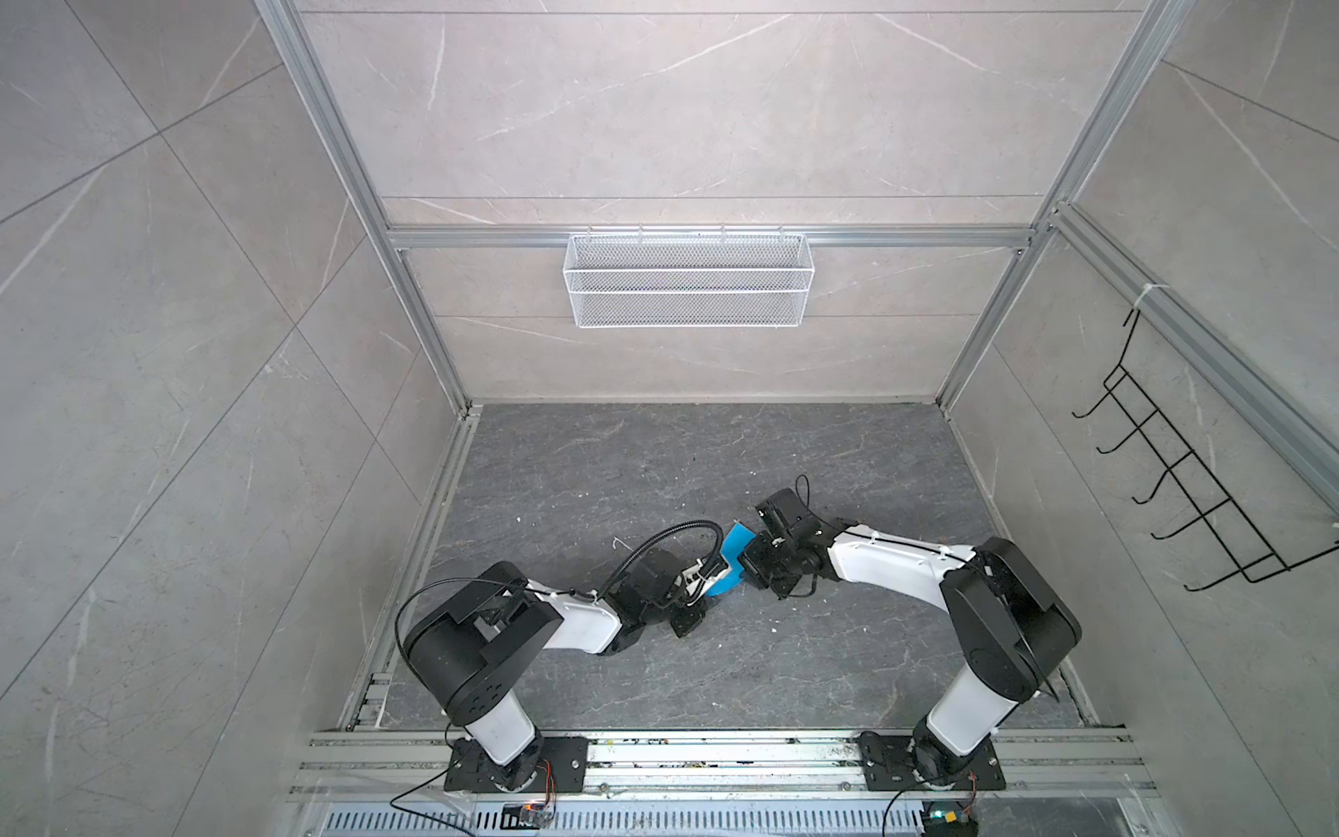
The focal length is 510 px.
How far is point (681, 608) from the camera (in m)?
0.798
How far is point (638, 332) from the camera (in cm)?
113.5
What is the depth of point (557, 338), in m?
1.134
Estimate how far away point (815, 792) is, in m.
0.736
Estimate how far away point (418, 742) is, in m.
0.781
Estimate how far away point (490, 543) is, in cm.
99.4
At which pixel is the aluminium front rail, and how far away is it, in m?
(618, 766), 0.763 m
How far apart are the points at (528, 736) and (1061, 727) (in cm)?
80.0
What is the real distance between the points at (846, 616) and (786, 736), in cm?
23.0
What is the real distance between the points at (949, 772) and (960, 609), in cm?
32.7
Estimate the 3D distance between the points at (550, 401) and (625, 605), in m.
0.669
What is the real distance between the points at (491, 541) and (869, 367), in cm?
91.9
